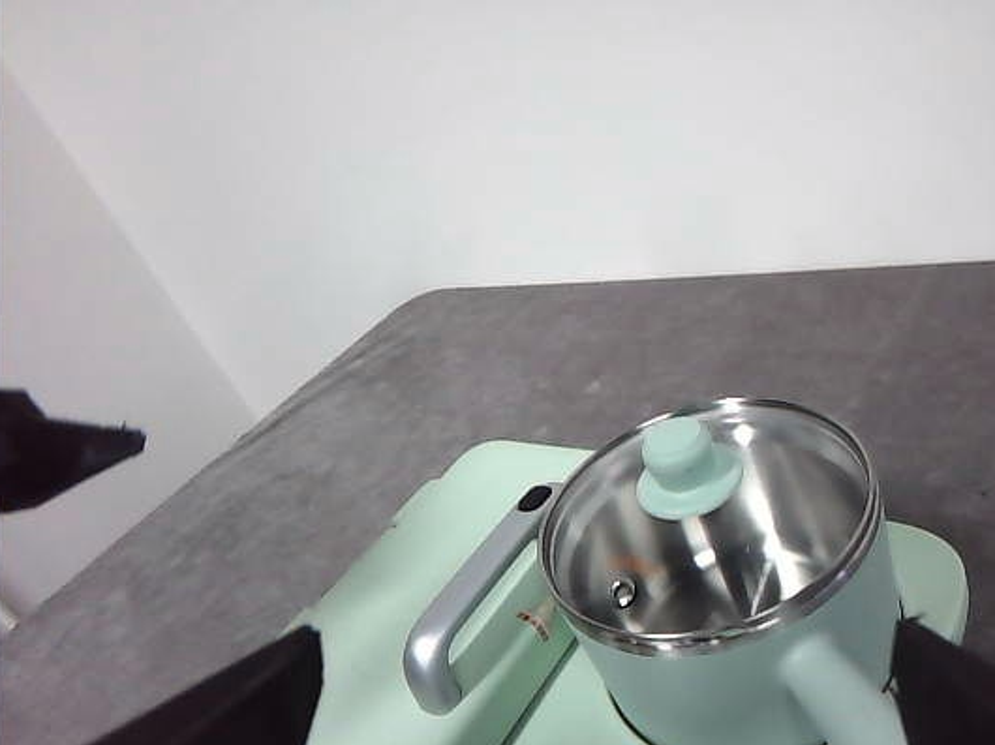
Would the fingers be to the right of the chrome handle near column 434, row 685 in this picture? yes
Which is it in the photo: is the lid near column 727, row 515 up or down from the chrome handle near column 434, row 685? up
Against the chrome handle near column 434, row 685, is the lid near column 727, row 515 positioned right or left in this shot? right
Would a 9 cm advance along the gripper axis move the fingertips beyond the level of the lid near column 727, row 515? no
